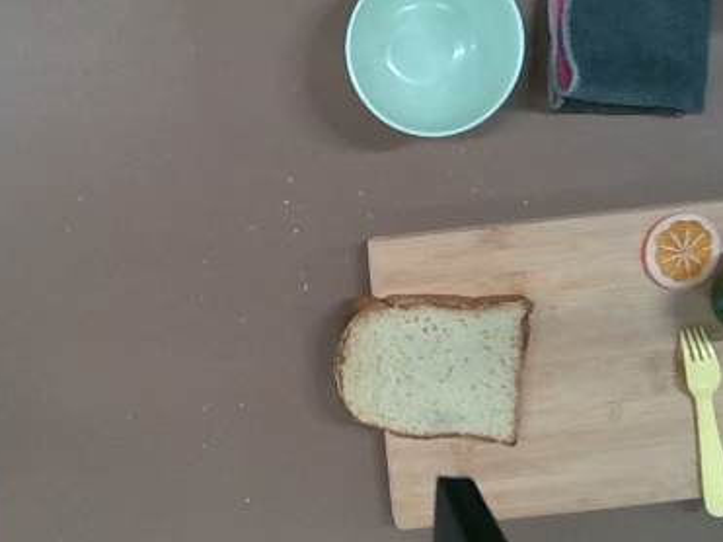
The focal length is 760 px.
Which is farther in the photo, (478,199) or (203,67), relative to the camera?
(478,199)

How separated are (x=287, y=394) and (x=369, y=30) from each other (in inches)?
11.39

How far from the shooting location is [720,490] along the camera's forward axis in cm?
64.4

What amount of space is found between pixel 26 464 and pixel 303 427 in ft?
0.752

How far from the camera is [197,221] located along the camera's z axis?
22.46 inches

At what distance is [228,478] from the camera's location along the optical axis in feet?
2.036

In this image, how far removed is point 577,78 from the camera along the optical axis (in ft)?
1.747

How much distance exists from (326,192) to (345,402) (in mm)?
160

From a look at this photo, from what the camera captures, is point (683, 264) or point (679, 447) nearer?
point (683, 264)

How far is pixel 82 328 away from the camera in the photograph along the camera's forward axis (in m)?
0.580

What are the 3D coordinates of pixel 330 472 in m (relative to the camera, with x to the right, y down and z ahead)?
(-0.027, 0.164, 0.629)

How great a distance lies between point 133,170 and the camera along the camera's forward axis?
0.556 meters

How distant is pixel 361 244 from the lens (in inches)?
23.23

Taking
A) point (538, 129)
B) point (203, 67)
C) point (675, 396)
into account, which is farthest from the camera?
point (675, 396)

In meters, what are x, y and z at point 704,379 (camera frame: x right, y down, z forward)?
(0.259, 0.081, 0.615)

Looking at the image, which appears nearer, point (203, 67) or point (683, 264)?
point (203, 67)

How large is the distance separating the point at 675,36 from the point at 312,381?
0.371 meters

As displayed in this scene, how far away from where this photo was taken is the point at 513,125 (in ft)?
1.905

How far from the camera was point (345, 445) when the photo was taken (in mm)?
626

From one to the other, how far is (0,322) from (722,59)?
0.588 meters

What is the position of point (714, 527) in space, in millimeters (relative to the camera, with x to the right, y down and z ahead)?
(286, 209, 670)

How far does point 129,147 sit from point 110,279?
0.105 m

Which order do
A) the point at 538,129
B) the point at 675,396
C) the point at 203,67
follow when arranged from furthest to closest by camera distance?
the point at 675,396 > the point at 538,129 > the point at 203,67
